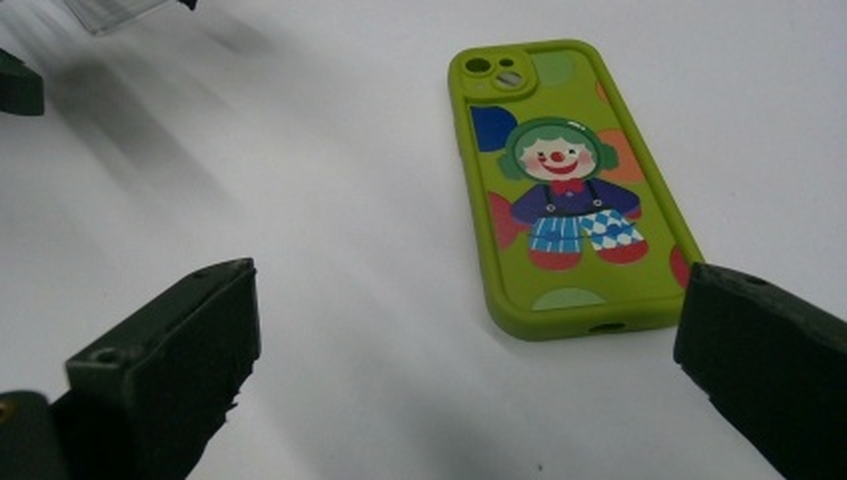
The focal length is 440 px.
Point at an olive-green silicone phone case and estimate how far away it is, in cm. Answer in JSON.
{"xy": [590, 253], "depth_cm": 15.3}
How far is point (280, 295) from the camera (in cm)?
16.7
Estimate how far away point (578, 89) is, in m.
0.20
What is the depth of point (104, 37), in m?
0.28
